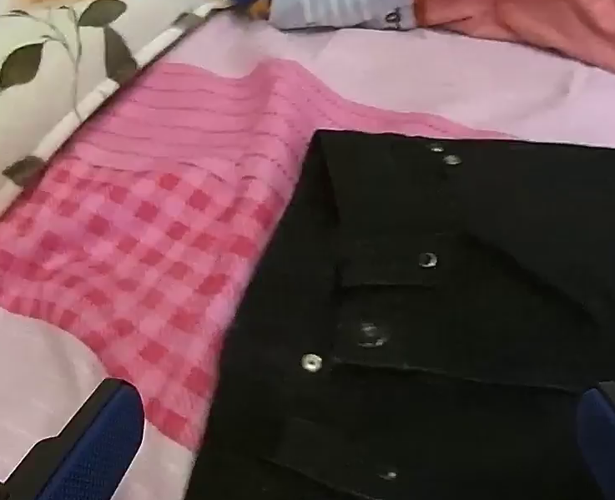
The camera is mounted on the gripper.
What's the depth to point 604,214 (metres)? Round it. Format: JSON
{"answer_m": 0.27}
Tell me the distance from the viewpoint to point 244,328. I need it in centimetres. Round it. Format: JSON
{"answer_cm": 27}
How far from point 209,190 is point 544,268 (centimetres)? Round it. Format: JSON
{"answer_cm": 22}
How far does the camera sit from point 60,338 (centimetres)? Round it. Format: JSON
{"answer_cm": 27}
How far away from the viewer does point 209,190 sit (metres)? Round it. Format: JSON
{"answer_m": 0.35}
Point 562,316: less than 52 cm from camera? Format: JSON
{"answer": true}
